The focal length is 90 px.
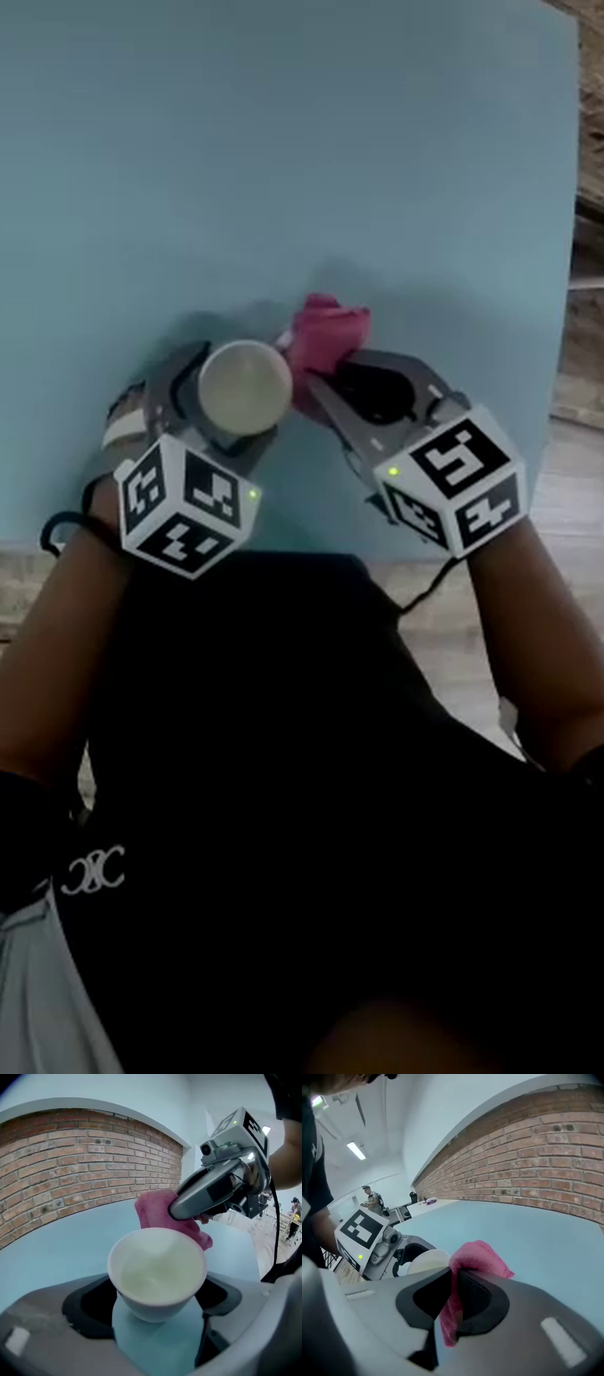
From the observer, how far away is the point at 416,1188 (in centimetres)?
316.4

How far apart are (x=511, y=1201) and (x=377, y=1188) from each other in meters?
4.409

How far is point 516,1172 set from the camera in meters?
0.431

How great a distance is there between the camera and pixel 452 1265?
0.350 ft

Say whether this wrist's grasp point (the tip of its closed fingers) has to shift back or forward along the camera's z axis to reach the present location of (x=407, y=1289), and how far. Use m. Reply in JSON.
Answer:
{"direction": "back", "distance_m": 0.055}

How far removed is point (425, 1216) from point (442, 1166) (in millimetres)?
810

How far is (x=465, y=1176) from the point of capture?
82.7 cm

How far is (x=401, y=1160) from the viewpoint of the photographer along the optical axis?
9.821 feet

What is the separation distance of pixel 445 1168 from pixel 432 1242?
42.70 inches

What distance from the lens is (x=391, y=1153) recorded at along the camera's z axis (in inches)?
106.39

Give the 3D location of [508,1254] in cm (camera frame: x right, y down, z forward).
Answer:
(16.1, 8.6, 23.0)

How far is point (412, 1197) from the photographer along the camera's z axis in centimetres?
312.9

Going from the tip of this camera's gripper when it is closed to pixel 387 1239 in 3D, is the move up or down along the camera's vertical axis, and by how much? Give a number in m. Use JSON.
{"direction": "up", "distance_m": 0.026}

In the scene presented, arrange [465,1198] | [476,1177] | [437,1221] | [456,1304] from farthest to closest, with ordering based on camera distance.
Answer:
[465,1198] > [476,1177] > [437,1221] > [456,1304]

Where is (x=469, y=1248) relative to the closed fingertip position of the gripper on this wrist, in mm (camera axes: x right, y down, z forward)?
(25, -22, 3)

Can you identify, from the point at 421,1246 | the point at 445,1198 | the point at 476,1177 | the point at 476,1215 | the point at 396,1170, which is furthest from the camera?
the point at 396,1170

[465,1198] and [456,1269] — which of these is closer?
[456,1269]

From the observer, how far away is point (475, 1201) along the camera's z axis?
2.817 ft

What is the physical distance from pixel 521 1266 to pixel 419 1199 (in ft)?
12.307

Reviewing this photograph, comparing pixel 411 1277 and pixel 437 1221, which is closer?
pixel 411 1277

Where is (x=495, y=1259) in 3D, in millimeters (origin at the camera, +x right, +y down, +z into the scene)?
(55, 46, 105)

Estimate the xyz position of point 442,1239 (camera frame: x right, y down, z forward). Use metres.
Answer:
(-0.046, 0.066, 0.390)

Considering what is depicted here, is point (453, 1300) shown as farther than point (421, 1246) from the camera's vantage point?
No

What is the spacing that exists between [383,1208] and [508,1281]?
3213 millimetres

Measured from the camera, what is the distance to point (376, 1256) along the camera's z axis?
11.5 centimetres

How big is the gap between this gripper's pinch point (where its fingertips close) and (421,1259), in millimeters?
87

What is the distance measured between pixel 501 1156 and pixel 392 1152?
4470mm
